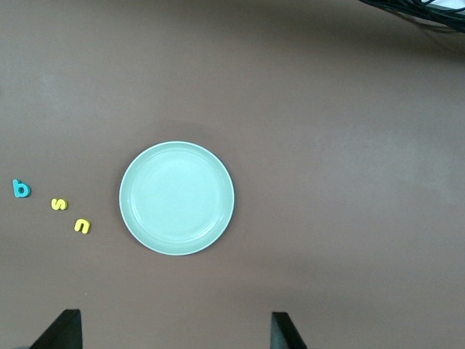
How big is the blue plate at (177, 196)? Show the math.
Actual size: about 19.8 cm
Opposite edges: (119, 198), (233, 198)
Apparent size = 233 - 119 = 114 px
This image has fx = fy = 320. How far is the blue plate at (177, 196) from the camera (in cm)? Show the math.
Depth = focal length * actual size / apparent size = 320 * 19.8 / 114 = 55.6 cm
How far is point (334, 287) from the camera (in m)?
0.61
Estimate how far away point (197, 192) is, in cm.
57.8
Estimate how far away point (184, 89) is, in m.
0.56
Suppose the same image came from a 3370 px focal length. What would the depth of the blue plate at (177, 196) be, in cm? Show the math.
Depth = focal length * actual size / apparent size = 3370 * 19.8 / 114 = 585.3 cm
